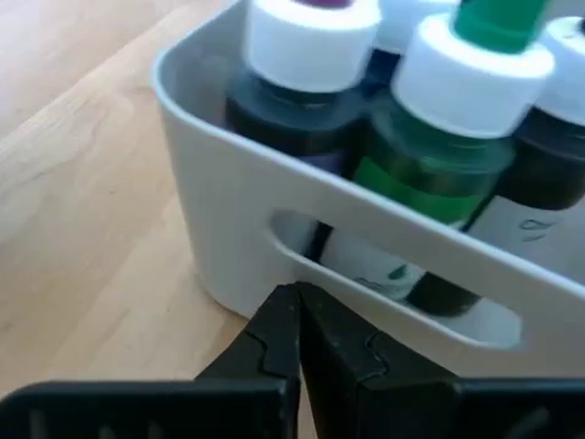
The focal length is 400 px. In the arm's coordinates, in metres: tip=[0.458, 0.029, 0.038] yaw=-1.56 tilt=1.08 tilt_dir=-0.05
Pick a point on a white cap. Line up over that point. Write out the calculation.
White cap: pixel (308, 42)
Going straight down, the gripper lands at: (292, 293)
Error right in the image ≈ -0.006 m, ignoring height (the point only appears right of the landing spot because of the viewpoint)
Error up in the image ≈ 0.029 m
Image right, in the arm's axes = (cos(yaw), sin(yaw)) = (cos(-1.56), sin(-1.56)) = (0.011, -1.000)
Image up, in the arm's axes = (-sin(yaw), cos(yaw)) = (1.000, 0.011)
Move = error right × image right + error up × image up = -0.006 × (0.011, -1.000) + 0.029 × (1.000, 0.011) = (0.029, 0.006) m
Goal = tip + move = (0.458, 0.029) + (0.029, 0.006) = (0.487, 0.035) m
Length of the move = √(0.029² + 0.006²) = 0.030 m
Lined up already (within 0.02 m)? 0.030 ≥ 0.02, so no
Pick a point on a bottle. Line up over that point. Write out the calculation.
Bottle: pixel (568, 139)
Going straight down, the gripper lands at: (292, 293)
Error right in the image ≈ 0.062 m
Error up in the image ≈ 0.021 m
Image right, in the arm's axes = (cos(yaw), sin(yaw)) = (cos(-1.56), sin(-1.56)) = (0.011, -1.000)
Image up, in the arm's axes = (-sin(yaw), cos(yaw)) = (1.000, 0.011)
Move = error right × image right + error up × image up = 0.062 × (0.011, -1.000) + 0.021 × (1.000, 0.011) = (0.022, -0.062) m
Goal = tip + move = (0.458, 0.029) + (0.022, -0.062) = (0.480, -0.033) m
Length of the move = √(0.022² + (-0.062)²) = 0.066 m
Lined up already (within 0.02 m)? 0.066 ≥ 0.02, so no
